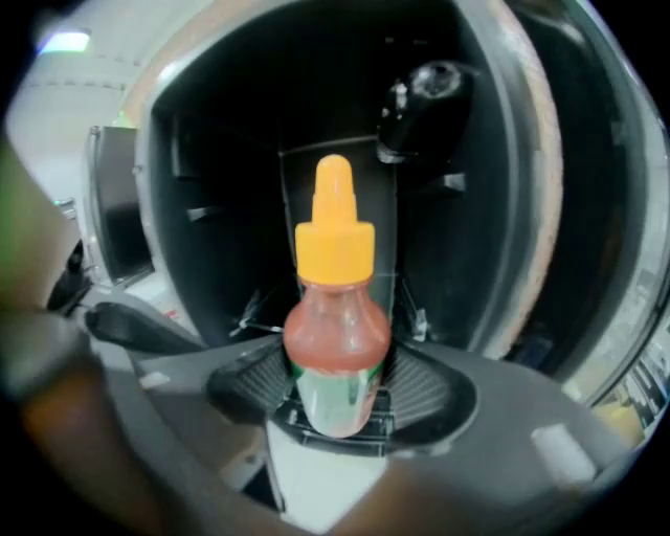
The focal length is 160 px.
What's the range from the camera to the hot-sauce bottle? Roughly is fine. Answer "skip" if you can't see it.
7 cm.
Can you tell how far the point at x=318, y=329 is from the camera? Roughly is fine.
7 cm.
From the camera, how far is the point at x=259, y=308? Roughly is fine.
28 cm.
